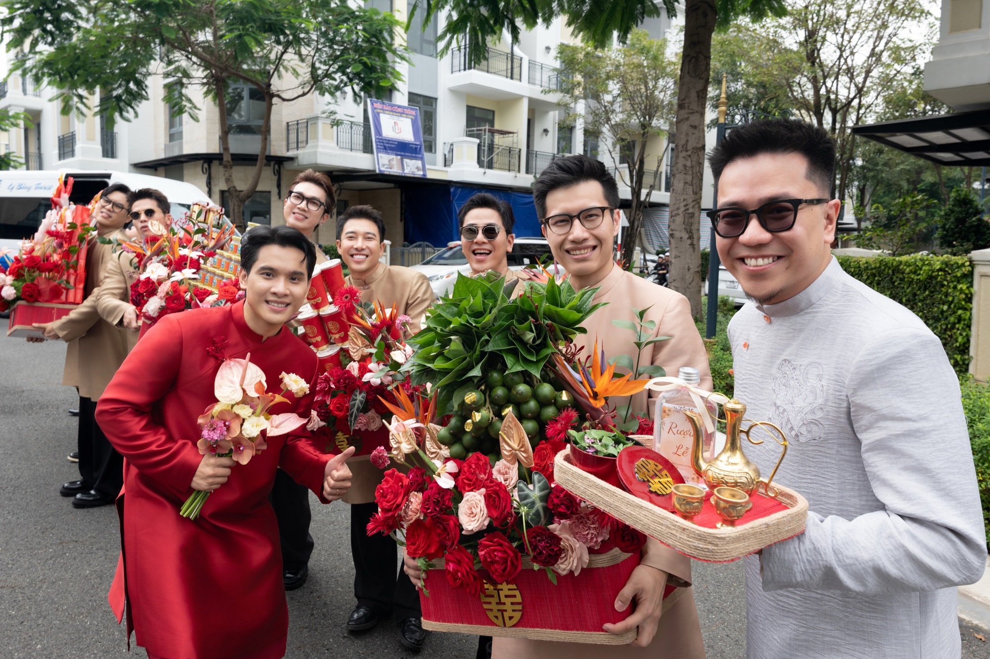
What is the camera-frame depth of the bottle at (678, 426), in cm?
89.4
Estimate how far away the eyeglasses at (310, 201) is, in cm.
241.9
